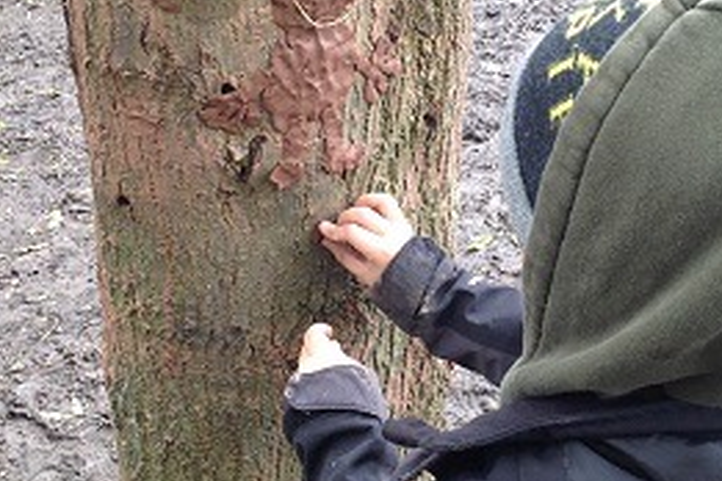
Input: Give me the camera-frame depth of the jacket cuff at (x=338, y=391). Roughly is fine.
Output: about 167 centimeters
